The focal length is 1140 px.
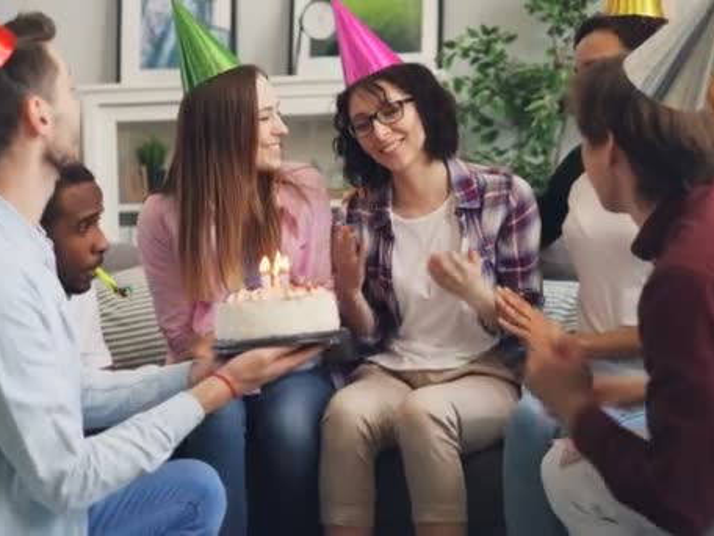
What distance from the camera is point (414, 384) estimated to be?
241cm

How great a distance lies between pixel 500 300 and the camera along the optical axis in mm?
2118

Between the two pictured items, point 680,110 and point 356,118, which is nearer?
point 680,110

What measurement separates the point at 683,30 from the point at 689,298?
38 cm

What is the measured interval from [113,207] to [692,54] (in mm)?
3278

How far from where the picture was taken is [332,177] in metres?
4.32

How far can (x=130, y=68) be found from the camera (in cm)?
448

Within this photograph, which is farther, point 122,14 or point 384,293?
point 122,14

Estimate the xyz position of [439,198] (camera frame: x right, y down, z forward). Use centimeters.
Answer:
(18, -15, 248)

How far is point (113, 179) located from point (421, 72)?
7.40 ft

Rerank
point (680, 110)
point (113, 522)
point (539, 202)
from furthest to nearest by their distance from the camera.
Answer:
point (539, 202) → point (113, 522) → point (680, 110)

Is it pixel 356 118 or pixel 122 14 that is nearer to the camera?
pixel 356 118

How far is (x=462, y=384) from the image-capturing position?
2311 millimetres

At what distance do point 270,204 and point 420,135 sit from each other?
14.4 inches

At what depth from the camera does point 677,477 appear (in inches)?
52.9

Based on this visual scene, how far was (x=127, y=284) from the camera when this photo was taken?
298cm

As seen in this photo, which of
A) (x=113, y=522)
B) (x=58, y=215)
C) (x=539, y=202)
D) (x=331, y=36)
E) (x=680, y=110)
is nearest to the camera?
(x=680, y=110)

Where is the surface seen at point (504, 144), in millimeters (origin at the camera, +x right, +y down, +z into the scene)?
(528, -439, 4083)

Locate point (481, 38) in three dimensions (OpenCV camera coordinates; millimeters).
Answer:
(423, -781, 3892)

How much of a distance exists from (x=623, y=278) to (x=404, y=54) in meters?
2.21

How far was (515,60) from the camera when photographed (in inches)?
160

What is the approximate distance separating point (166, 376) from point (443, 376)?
0.63 metres

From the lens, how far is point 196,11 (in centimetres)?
441
